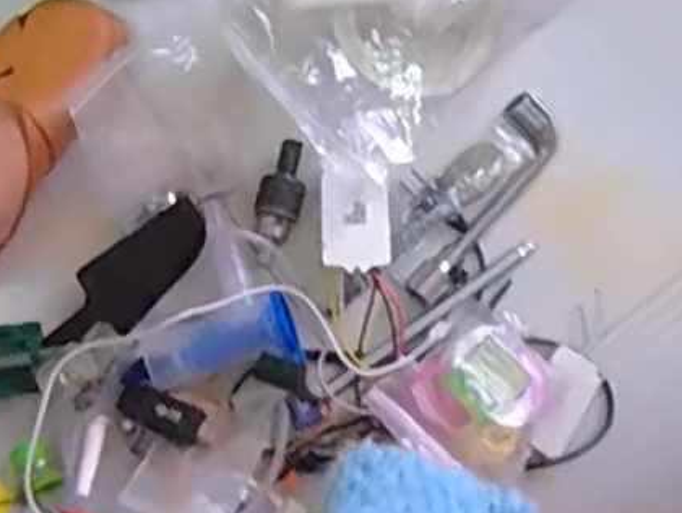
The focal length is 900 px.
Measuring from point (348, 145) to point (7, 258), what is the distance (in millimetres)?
254

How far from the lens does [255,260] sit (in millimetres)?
630

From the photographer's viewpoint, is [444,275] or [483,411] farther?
[444,275]

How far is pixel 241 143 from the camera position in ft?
2.157

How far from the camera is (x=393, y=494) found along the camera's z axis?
0.237 m

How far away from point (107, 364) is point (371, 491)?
400 millimetres

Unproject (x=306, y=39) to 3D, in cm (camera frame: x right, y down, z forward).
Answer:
(-2.4, -15.2, 62.5)

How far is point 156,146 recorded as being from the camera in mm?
619

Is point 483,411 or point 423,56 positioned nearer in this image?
point 483,411

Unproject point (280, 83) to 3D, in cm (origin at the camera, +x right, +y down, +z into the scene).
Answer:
(-4.1, -11.6, 59.9)

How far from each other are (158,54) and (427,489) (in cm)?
41.7

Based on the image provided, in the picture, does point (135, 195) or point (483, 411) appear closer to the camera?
point (483, 411)

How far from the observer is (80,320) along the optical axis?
611 mm

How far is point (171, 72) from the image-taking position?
1.961ft

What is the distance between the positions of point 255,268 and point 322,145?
0.101 m

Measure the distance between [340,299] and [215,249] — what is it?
0.310 ft

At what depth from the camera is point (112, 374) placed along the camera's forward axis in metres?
0.601

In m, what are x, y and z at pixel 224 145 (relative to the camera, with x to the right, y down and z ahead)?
(-0.084, -0.081, 0.651)

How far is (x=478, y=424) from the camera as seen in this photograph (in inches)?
22.60

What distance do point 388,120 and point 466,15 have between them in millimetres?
93

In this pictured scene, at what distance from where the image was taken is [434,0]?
614 millimetres
